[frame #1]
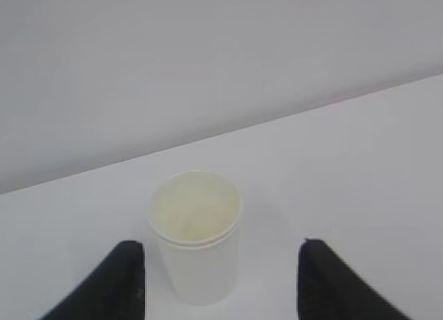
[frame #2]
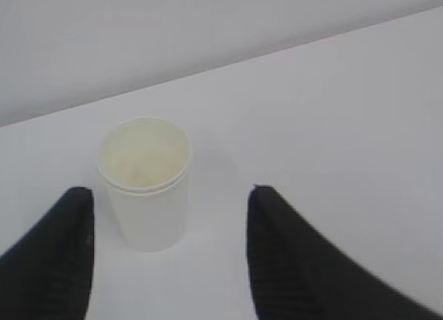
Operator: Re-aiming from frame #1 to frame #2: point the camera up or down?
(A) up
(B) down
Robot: (B)
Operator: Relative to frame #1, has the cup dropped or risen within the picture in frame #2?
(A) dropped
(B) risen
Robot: (B)
